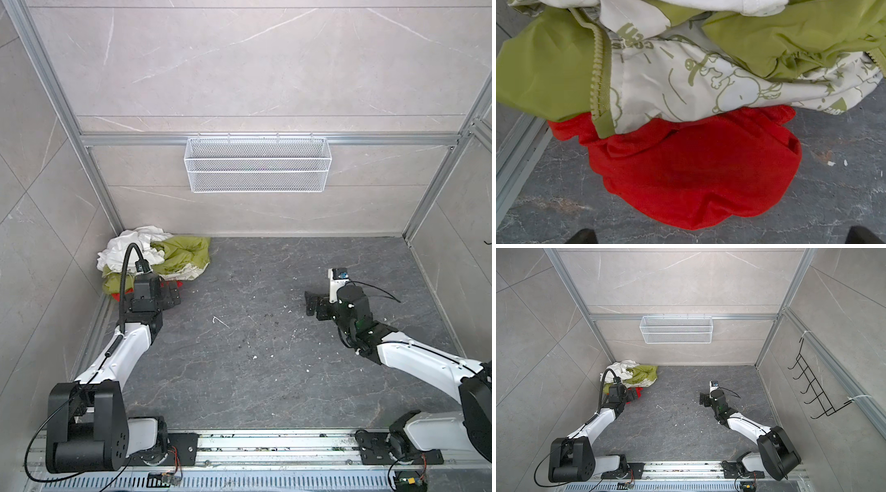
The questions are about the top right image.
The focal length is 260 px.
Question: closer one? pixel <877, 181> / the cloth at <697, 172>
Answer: The cloth at <697, 172>

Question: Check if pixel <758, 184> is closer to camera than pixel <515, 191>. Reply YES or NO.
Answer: YES

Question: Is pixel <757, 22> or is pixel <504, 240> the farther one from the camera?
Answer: Pixel <504, 240>

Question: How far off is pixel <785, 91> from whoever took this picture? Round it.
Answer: 16 cm

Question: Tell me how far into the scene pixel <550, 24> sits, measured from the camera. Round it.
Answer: 18 cm

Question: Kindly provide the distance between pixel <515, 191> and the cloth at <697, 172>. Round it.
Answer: 18 cm

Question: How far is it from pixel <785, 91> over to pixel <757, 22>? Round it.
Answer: 5 cm

